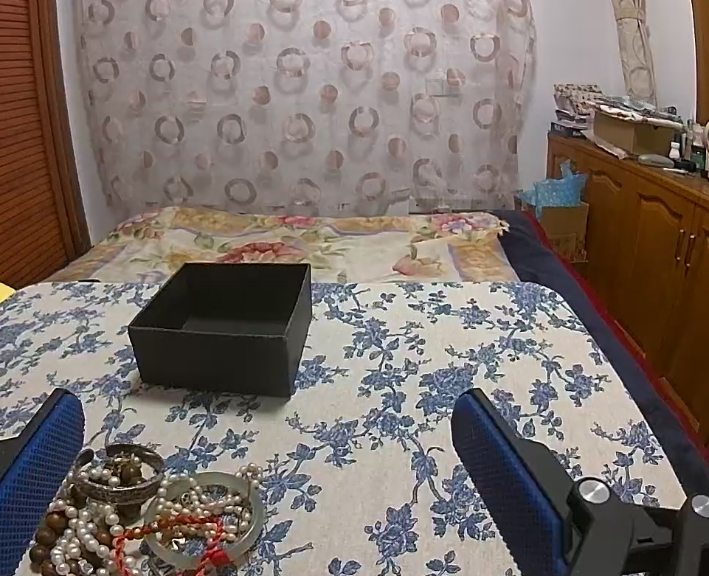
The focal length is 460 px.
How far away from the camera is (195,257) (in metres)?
1.288

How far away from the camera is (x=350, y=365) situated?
0.380m

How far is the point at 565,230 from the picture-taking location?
1797 millimetres

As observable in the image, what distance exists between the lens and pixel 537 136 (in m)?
2.138

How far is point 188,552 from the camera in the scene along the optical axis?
21.2 cm

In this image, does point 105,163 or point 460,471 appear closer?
point 460,471

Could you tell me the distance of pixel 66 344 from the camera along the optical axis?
39.0 cm

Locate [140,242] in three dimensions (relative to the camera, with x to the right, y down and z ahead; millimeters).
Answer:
(-665, -142, 1307)

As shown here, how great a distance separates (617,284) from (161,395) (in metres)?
1.753

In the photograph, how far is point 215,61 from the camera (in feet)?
6.322

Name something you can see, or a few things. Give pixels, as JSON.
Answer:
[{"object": "wooden sideboard", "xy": [697, 243]}]

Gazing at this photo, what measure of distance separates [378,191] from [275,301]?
1889 millimetres

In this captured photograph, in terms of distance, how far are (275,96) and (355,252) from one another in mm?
1131

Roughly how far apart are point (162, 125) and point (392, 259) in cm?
150.2

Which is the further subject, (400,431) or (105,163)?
(105,163)

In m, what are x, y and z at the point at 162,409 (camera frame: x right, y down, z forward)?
(-0.145, 0.096, 0.321)

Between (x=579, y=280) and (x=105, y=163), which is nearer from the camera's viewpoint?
(x=579, y=280)

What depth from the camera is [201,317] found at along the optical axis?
438 mm
